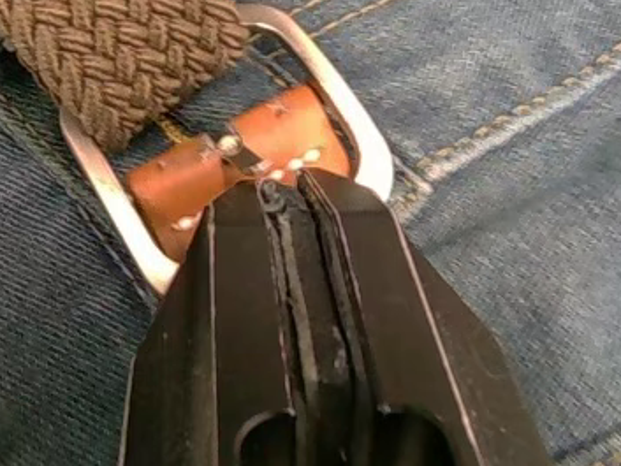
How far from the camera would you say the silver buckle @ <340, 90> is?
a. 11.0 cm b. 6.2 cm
a. 11.0 cm
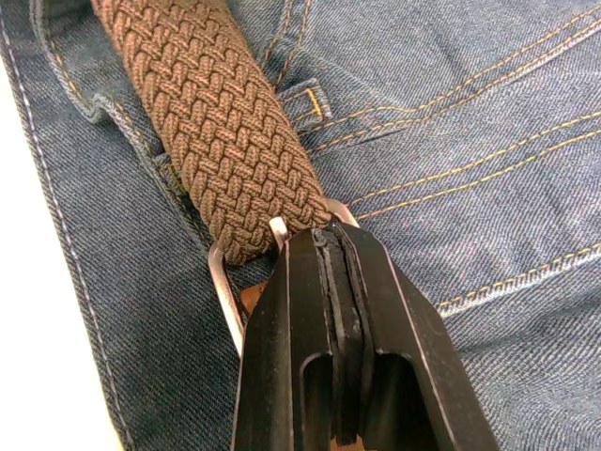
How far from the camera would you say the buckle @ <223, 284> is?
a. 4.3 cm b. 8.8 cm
b. 8.8 cm
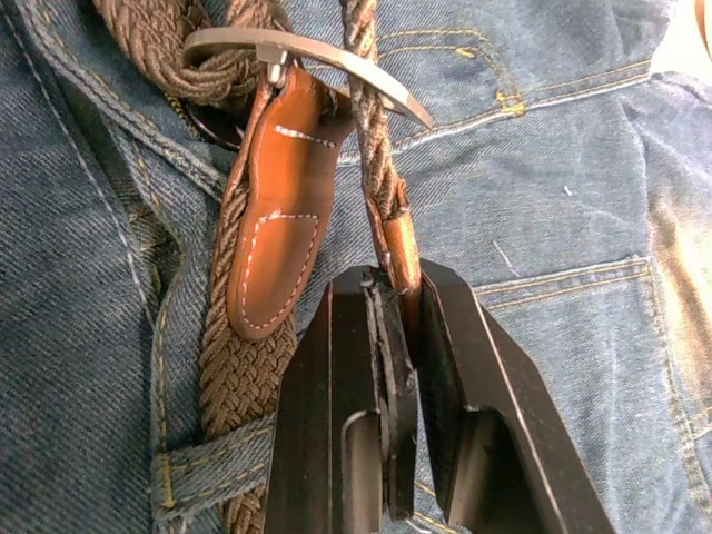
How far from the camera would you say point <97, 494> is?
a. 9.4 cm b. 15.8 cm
a. 9.4 cm
